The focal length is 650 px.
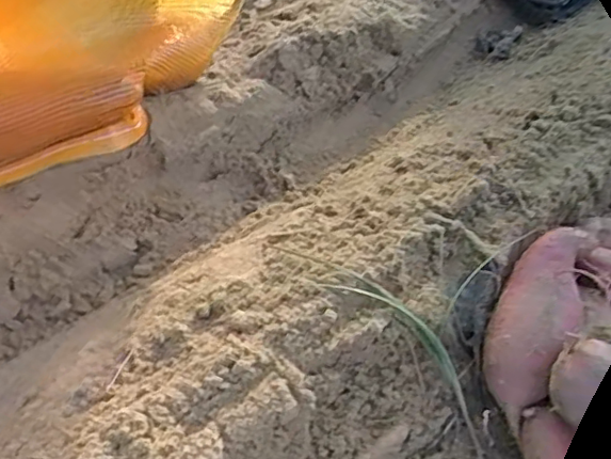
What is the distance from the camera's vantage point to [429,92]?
739 mm

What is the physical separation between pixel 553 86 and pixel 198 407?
45.9cm

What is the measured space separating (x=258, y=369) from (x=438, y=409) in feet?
0.431

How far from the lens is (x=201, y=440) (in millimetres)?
399

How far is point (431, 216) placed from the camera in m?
0.501

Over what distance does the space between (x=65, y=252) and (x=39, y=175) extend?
74mm

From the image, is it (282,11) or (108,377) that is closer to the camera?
(108,377)

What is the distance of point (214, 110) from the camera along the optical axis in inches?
25.05

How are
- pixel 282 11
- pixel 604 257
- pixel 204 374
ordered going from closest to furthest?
pixel 204 374 → pixel 604 257 → pixel 282 11

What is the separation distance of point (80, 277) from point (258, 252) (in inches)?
6.33

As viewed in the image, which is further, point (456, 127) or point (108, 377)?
point (456, 127)

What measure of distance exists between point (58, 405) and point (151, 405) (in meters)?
0.081

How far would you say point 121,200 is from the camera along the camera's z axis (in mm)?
597

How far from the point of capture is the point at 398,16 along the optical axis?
741 mm

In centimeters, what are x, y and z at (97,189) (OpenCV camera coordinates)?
(-18.5, -3.6, 57.6)

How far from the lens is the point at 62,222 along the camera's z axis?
0.564m

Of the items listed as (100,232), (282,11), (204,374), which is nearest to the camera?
(204,374)

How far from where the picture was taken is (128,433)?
1.313ft

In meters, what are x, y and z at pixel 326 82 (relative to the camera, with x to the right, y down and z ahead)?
(0.023, -0.159, 0.701)

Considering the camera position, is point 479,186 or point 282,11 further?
point 282,11

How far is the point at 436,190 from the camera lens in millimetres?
525

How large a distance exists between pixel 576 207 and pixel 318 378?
0.829 ft

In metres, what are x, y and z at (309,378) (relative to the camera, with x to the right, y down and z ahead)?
(0.003, 0.099, 0.432)
